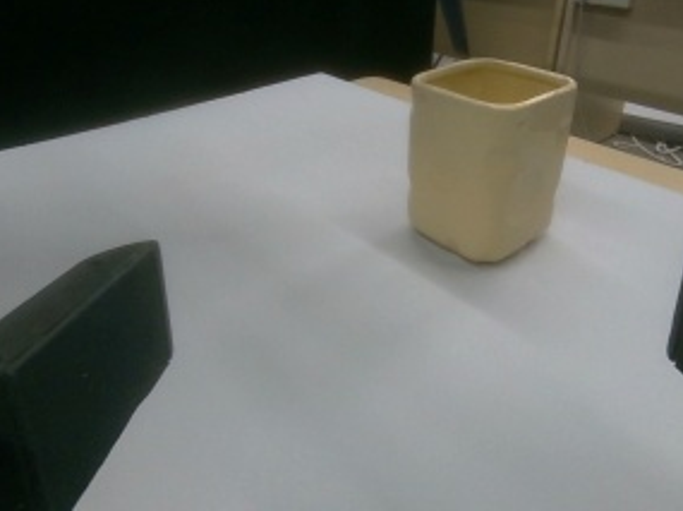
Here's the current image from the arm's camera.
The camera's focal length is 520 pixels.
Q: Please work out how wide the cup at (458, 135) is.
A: Close to 9.7 cm.
